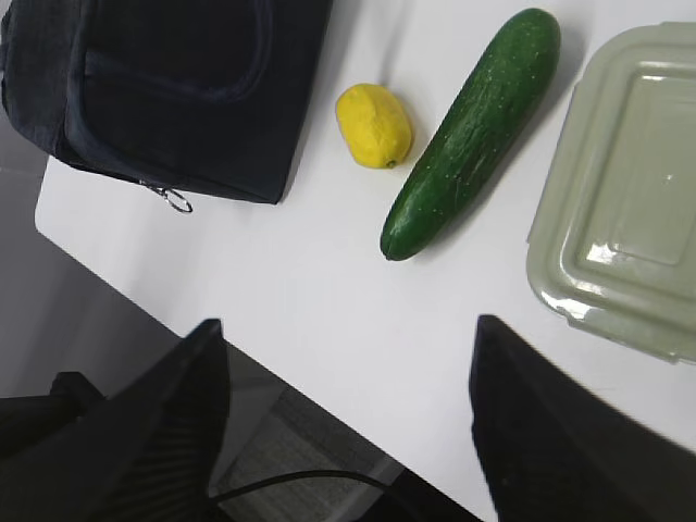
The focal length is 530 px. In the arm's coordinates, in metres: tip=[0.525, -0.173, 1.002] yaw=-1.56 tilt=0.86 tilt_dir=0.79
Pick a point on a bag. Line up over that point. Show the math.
Bag: pixel (163, 95)
Spot straight below the gripper: (596, 332)
Gap right in the picture: about -0.209 m
Gap up in the picture: about 0.148 m
Picture right, in the arm's axes = (cos(yaw), sin(yaw)) = (cos(-1.56), sin(-1.56)) = (0.011, -1.000)
Picture up, in the arm's axes = (-sin(yaw), cos(yaw)) = (1.000, 0.011)
Move = gap right * picture right + gap up * picture up = -0.209 * (0.011, -1.000) + 0.148 * (1.000, 0.011) = (0.146, 0.211) m
New position = tip + move = (0.525, -0.173) + (0.146, 0.211) = (0.671, 0.038) m
Length of the move = sqrt(0.146^2 + 0.211^2) = 0.257 m
Lined up already (within 0.02 m)? 0.257 >= 0.02, so no
